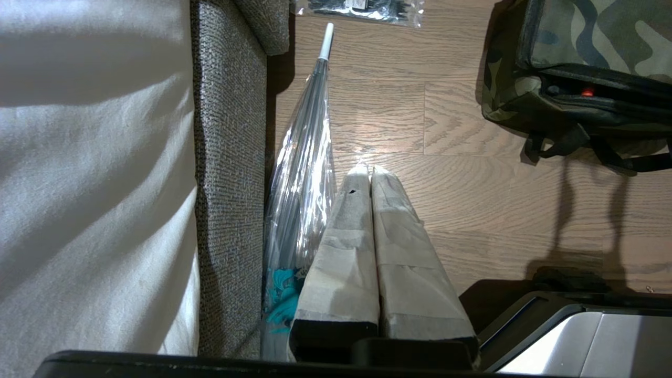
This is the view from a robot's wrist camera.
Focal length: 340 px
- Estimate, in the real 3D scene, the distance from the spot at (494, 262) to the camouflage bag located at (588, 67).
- 32.3 cm.
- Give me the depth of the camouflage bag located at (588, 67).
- 42.3 cm.
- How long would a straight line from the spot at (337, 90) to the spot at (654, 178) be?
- 56.7 cm.
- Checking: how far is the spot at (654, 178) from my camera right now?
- 58.0 cm.
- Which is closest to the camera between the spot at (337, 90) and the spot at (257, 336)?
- The spot at (257, 336).
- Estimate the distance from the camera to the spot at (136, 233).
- 19.9 cm.
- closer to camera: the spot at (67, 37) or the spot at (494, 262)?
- The spot at (67, 37).
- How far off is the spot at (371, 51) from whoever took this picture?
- 60.3 cm.
